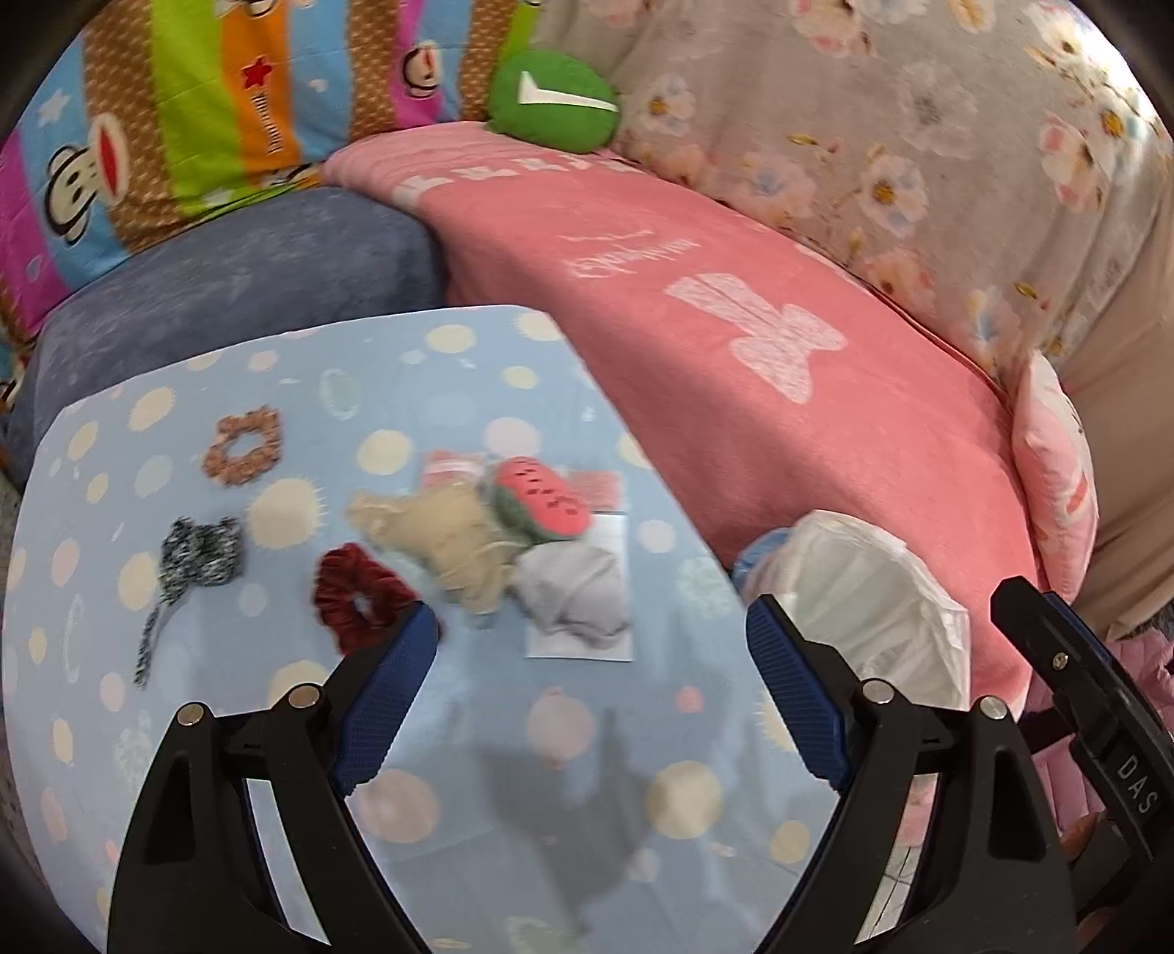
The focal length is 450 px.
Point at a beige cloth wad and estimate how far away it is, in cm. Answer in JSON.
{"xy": [447, 535], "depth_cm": 25.9}
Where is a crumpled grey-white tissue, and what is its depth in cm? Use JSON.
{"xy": [573, 599], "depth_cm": 25.6}
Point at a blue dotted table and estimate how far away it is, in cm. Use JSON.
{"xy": [513, 764], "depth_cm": 22.2}
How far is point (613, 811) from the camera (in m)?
0.214
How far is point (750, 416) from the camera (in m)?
0.441
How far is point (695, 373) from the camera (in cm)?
45.8
